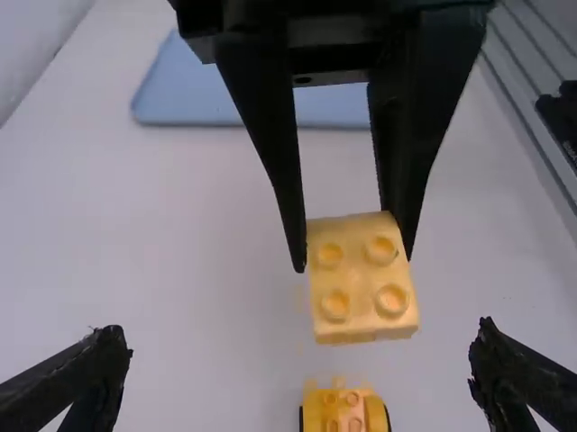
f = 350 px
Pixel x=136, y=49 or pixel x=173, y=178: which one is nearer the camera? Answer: pixel x=173, y=178
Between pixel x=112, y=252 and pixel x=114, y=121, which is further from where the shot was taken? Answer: pixel x=114, y=121
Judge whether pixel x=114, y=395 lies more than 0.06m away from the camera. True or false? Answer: true
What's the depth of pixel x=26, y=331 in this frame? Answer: 0.301m
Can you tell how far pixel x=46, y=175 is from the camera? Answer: 0.412m
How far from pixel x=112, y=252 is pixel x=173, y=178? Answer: 0.107m
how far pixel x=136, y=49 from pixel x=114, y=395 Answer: 0.624m
